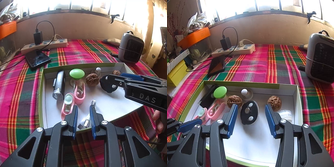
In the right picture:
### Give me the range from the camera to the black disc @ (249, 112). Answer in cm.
It's about 12.1 cm away.

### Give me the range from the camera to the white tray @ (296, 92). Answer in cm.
It's about 13.5 cm away.

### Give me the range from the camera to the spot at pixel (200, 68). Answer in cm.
It's about 35.8 cm away.

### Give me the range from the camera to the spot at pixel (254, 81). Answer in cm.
It's about 21.6 cm away.

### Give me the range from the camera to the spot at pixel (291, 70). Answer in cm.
It's about 22.0 cm away.

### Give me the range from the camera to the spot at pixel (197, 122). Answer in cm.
It's about 11.8 cm away.

